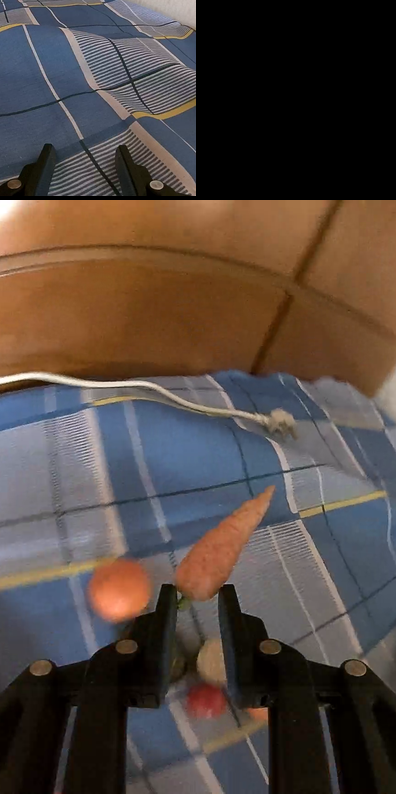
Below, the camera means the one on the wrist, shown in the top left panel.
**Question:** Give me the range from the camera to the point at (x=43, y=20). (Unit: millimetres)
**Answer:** 260 millimetres.

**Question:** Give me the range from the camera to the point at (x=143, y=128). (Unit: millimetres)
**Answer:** 127 millimetres.

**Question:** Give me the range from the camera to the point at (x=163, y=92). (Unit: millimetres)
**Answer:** 175 millimetres.

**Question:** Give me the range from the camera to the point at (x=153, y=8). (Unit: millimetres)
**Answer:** 417 millimetres.

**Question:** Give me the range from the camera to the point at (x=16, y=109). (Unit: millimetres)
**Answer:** 135 millimetres.

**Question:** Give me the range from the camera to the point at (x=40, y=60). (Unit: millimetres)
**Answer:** 172 millimetres.

